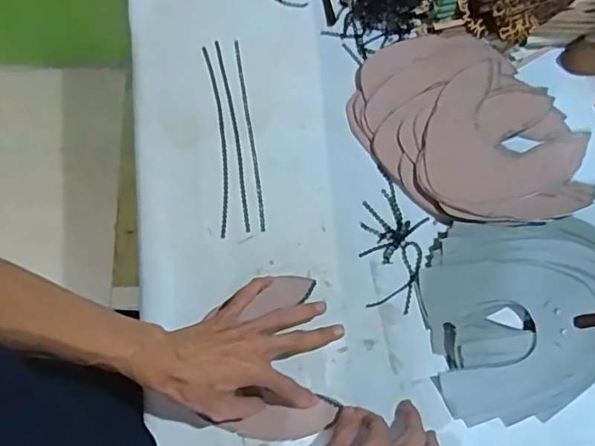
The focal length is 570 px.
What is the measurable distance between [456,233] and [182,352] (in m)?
0.311

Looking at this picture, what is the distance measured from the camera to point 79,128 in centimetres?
155.0

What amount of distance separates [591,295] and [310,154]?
331 millimetres

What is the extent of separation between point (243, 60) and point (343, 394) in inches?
16.08

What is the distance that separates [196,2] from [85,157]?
0.932 meters

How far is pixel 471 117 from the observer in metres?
0.666

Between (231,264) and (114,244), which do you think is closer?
(231,264)

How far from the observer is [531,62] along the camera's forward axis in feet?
2.283

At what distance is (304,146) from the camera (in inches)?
26.57

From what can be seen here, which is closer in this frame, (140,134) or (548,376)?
(548,376)

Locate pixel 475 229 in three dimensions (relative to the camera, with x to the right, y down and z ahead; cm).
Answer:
(19.0, 0.7, 61.0)

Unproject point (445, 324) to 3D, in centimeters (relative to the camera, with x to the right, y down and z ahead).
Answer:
(15.6, 10.7, 60.3)

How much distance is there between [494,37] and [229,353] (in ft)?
1.564

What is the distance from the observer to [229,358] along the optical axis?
0.517 m

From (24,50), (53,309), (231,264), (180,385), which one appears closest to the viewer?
(53,309)

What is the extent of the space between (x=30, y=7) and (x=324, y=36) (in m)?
1.185

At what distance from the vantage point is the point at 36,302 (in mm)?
393

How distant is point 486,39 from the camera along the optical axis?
2.230 feet

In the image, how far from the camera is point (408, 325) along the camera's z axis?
0.616m

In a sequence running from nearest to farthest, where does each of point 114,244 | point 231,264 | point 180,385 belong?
point 180,385 → point 231,264 → point 114,244

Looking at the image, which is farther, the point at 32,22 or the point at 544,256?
the point at 32,22

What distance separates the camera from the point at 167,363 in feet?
1.602

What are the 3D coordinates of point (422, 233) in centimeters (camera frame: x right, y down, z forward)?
(14.0, 1.1, 64.1)
